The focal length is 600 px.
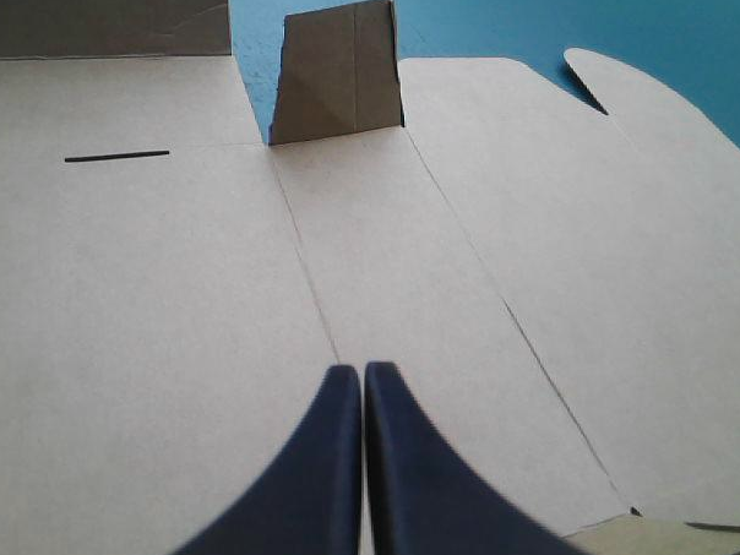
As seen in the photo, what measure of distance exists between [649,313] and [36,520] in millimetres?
329

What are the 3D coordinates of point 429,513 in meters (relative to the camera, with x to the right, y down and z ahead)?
(0.007, 0.027, 0.070)

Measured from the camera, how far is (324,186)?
0.39m

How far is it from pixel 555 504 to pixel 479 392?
0.06 meters

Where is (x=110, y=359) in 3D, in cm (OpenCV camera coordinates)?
(-12.1, 3.8, 28.5)

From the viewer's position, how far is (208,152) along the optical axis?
39.2 centimetres

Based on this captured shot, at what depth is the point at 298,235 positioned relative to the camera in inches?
14.06

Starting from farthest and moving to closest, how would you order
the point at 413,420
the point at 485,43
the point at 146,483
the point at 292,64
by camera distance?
1. the point at 485,43
2. the point at 292,64
3. the point at 146,483
4. the point at 413,420

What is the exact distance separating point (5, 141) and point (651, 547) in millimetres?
406

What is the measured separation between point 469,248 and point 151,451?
0.698ft

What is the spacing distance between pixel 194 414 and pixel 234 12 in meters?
0.38

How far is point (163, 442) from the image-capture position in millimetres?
265

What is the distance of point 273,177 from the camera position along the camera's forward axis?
0.39m

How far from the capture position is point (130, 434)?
0.868ft

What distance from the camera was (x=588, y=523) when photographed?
27.7 cm

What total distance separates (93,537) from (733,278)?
1.279 ft

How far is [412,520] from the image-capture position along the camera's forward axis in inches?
2.71

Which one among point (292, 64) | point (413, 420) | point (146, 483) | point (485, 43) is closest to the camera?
point (413, 420)

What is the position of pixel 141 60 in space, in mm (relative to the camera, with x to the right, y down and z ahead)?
(-171, -162, 446)

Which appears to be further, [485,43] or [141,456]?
[485,43]

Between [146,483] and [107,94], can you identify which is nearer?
[146,483]

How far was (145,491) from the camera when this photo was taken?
0.25 m

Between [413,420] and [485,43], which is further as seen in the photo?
[485,43]
